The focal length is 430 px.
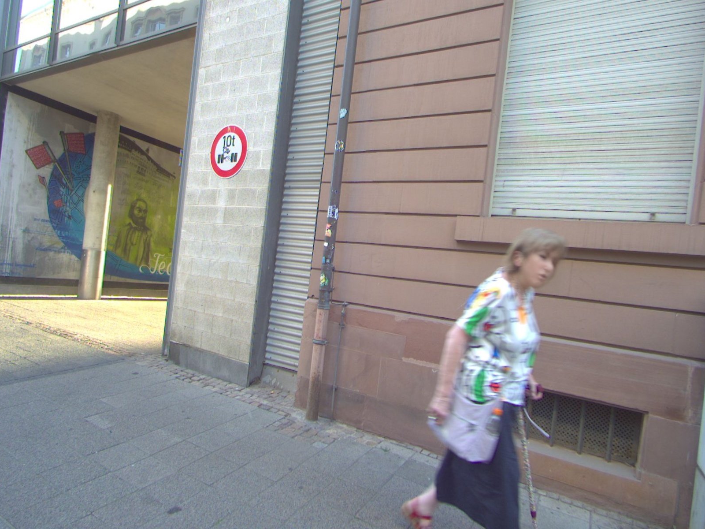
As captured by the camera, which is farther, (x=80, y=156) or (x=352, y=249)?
(x=80, y=156)

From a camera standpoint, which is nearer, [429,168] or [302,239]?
[429,168]

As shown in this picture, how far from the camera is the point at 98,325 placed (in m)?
6.97

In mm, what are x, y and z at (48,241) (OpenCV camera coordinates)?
(-6900, -505, 9487)

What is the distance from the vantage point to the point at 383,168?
3922 mm

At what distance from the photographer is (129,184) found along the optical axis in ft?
36.5

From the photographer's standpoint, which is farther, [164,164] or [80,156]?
[164,164]

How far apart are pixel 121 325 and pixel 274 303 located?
13.4ft

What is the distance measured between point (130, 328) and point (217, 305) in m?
3.29

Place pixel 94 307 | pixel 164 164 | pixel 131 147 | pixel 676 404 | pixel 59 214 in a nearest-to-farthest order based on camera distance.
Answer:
1. pixel 676 404
2. pixel 94 307
3. pixel 59 214
4. pixel 131 147
5. pixel 164 164

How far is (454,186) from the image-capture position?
361 centimetres

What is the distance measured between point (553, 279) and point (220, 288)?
3.65 meters

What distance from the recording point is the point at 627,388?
2918 mm

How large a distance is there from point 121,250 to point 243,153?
802cm

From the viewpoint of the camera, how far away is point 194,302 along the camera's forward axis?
197 inches

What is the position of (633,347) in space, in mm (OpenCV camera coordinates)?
(1848, 526, 2971)

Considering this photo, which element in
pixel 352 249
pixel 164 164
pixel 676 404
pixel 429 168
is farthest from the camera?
pixel 164 164

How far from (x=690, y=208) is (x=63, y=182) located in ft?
36.7

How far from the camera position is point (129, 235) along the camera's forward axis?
37.0ft

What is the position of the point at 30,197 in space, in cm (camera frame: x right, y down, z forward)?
(-701, -141, 911)

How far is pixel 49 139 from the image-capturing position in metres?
9.38

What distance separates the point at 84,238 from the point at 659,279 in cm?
1064

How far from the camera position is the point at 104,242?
989cm
